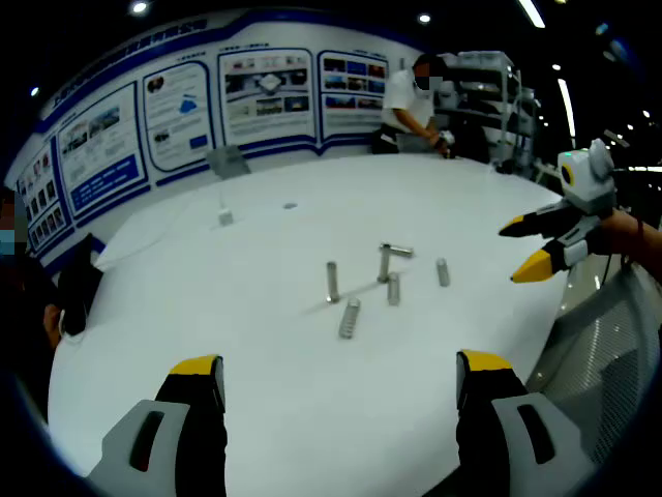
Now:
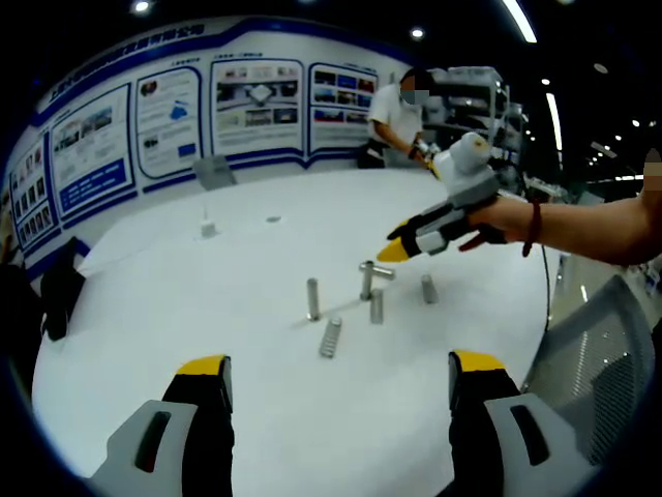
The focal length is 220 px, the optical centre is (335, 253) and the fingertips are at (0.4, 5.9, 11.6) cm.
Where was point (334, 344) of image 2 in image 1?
[353, 325]
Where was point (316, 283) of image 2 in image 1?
[334, 265]
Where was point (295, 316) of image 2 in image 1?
[313, 299]
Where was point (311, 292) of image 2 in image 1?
[330, 274]
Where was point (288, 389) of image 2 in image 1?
[306, 371]
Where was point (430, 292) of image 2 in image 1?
[444, 276]
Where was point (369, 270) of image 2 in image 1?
[386, 253]
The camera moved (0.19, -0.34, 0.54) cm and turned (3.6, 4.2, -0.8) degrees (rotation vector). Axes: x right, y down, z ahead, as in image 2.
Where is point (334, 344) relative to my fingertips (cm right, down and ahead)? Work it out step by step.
Match in image 1: (353, 325)
Lens distortion: small
Corrected for the turn = (353, 325) rotated by (-3.6, -4.2, 0.8) degrees = (336, 341)
Parallax in y = 341 - 344 = -3 px, too small to triangulate
Estimated depth ≈ 23.4 cm
Right of the camera ≈ -0.1 cm
Down from the camera ≈ 10.2 cm
Offset = (right, down, depth) - fingertips = (-0.1, 10.2, 23.4) - (0.4, 5.9, 11.6) = (-0.5, 4.3, 11.8) cm
Between the fingers? no
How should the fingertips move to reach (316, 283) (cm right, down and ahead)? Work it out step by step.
Match in image 1: (334, 265)
Lens distortion: small
Corrected for the turn = (334, 265) rotated by (-3.6, -4.2, 0.8) degrees = (318, 279)
Parallax in y = 279 - 283 = -4 px, too small to triangulate
Estimated depth ≈ 24.3 cm
Right of the camera = (x - centre x) · depth / focal length = (316 - 335) · 24.3 / 220 = -2.1 cm
Down from the camera = (y - centre y) · depth / focal length = (283 - 253) · 24.3 / 220 = 3.3 cm
Offset = (right, down, depth) - fingertips = (-2.1, 3.3, 24.3) - (0.4, 5.9, 11.6) = (-2.5, -2.6, 12.7) cm
Between the fingers? no
